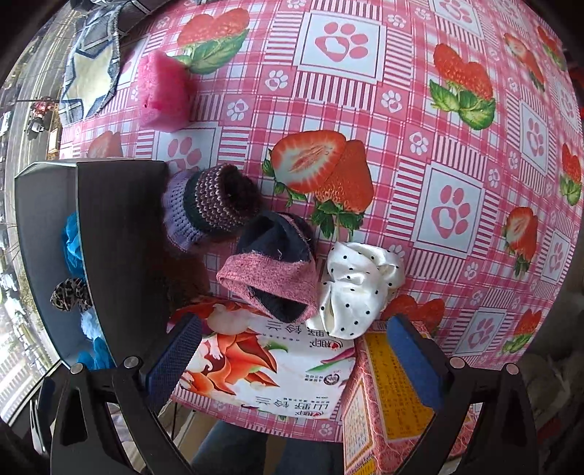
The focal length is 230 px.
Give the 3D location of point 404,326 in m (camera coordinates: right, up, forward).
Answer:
(0.050, -0.035, 0.088)

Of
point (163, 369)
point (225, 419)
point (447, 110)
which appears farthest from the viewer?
point (225, 419)

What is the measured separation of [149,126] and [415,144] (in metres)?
0.20

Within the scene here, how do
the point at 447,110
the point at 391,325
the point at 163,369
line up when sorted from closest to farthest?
1. the point at 163,369
2. the point at 391,325
3. the point at 447,110

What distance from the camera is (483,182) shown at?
147 mm

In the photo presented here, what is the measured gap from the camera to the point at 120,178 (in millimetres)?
115

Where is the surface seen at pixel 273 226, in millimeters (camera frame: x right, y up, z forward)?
(-14, 16, 154)

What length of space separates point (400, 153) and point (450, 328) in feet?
0.63

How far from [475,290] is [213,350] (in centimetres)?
25.9

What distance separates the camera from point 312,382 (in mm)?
151

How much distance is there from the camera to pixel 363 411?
12.7 centimetres

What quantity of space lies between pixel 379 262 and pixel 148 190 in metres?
0.19

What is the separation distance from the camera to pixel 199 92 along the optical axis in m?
0.15

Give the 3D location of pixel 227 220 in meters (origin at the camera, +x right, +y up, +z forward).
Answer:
(-0.041, 0.017, 0.133)

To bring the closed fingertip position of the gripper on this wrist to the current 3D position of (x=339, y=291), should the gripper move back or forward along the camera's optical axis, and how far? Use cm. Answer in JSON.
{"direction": "forward", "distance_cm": 2.2}

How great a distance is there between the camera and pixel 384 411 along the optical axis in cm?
11.2

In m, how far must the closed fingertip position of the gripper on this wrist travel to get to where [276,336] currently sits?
0.05

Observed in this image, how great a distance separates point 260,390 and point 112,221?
0.17 m

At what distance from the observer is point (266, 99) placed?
0.15 metres

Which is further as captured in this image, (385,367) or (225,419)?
(225,419)

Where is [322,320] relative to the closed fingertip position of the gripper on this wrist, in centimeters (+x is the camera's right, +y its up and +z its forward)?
(1.7, -1.1, 1.4)

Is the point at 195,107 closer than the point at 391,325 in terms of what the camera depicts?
No

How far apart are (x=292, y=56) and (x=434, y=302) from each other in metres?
0.26

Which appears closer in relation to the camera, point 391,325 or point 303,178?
point 391,325

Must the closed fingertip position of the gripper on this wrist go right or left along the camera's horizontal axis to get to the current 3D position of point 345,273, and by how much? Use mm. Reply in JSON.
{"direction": "right", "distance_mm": 36}

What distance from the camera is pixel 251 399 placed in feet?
0.53

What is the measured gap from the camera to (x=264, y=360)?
15.0cm
